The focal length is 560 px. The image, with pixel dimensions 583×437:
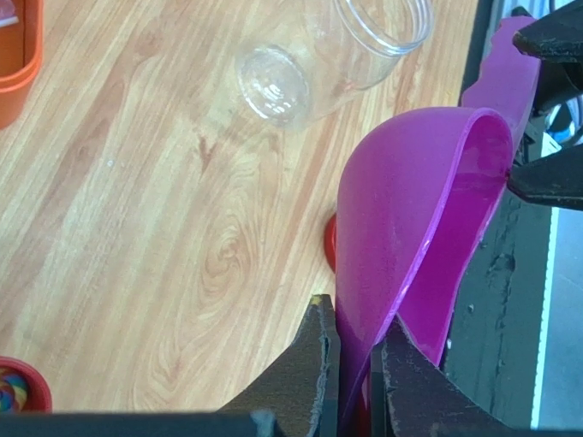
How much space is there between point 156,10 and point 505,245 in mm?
356

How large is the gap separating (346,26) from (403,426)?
26.7 cm

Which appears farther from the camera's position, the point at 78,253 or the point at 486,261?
the point at 486,261

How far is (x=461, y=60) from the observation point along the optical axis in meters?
0.544

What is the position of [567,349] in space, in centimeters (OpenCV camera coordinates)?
(27.9, 13.2, 52.6)

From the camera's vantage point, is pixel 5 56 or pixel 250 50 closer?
pixel 5 56

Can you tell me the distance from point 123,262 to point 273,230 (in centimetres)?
10.2

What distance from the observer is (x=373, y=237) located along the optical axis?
0.124 meters

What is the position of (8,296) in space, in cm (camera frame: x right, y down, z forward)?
(-13.9, 3.9, 29.2)

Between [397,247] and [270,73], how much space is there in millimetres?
306

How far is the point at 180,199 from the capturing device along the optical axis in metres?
0.353

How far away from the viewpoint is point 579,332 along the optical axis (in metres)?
0.547

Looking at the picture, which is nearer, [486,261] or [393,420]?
[393,420]

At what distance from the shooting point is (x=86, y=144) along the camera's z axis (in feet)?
1.084

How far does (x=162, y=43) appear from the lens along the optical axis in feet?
1.217

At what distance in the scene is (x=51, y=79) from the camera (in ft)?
1.079

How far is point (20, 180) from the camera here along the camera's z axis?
308mm

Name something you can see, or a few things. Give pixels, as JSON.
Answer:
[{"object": "clear jar", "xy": [331, 34]}]
